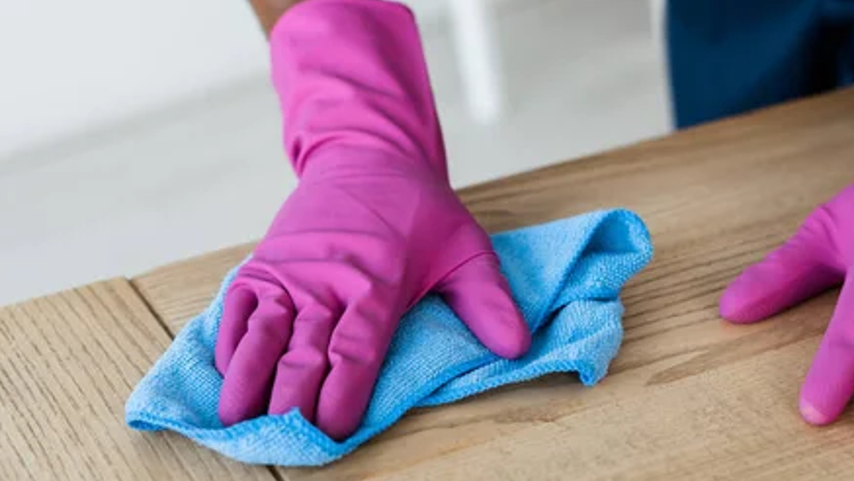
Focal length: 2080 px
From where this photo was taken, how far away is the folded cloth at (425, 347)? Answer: approximately 112.8 centimeters
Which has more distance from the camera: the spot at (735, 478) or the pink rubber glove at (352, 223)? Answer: the pink rubber glove at (352, 223)
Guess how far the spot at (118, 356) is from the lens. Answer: approximately 117.9 centimeters
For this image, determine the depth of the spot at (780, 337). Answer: approximately 113.6 centimeters
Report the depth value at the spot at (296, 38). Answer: approximately 133.4 centimeters
